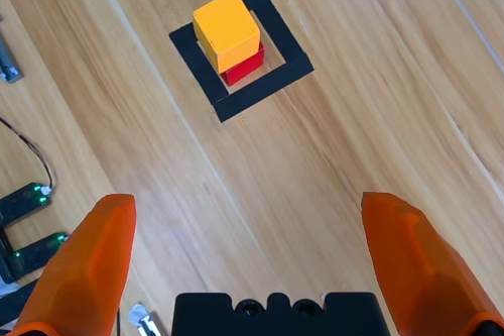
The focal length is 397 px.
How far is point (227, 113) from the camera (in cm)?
37.6
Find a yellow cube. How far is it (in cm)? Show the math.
Position in the image: (226, 27)
Edges: (210, 1), (243, 59)
Span in the image = √((243 − 210)² + (59 − 1)²) = 67 px
Physical span ≈ 5.1 cm
Distance from the camera = focal length × physical span ÷ span in the image = 397 × 5.1 ÷ 67 = 30.2 cm
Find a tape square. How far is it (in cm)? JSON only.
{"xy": [259, 95], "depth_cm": 37.6}
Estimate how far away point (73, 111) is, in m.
0.379
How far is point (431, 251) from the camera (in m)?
0.107
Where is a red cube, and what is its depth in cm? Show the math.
Position in the image: (244, 67)
Edges: (226, 81), (264, 51)
Span in the image = √((264 − 226)² + (81 − 51)²) = 48 px
Physical span ≈ 4.4 cm
Distance from the camera = focal length × physical span ÷ span in the image = 397 × 4.4 ÷ 48 = 36.4 cm
